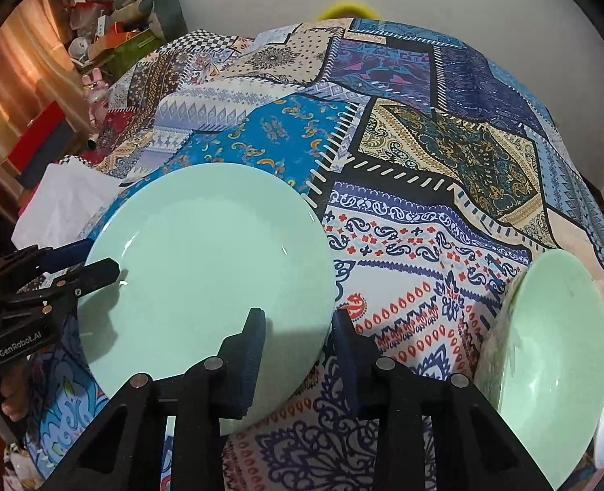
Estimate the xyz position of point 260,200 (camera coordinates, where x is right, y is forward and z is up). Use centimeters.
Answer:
(-2.6, 15.6, 2.9)

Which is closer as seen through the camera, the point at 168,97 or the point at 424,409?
the point at 424,409

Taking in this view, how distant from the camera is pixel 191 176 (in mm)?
169

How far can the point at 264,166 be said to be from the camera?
183 mm

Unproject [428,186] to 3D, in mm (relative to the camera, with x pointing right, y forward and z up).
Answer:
(91, 160, 43)

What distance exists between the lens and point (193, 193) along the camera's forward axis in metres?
0.165

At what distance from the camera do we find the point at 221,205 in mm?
160

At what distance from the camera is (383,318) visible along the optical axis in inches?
4.60

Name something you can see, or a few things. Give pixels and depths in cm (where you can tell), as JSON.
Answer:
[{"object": "mint green plate", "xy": [206, 271], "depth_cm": 14.4}, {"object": "patchwork tablecloth", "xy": [425, 239], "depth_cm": 13.4}, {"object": "mint green bowl", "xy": [546, 373]}]

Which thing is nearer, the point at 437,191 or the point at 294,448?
the point at 294,448

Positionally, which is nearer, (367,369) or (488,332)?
(367,369)

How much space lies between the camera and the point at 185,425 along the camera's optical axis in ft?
0.152

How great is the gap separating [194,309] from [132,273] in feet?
0.202

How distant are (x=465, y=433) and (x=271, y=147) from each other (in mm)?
212

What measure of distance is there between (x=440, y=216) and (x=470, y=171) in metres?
0.109

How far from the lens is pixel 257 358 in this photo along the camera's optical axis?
8.9 centimetres

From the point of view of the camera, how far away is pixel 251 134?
204mm

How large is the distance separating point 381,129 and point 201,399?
0.228 meters
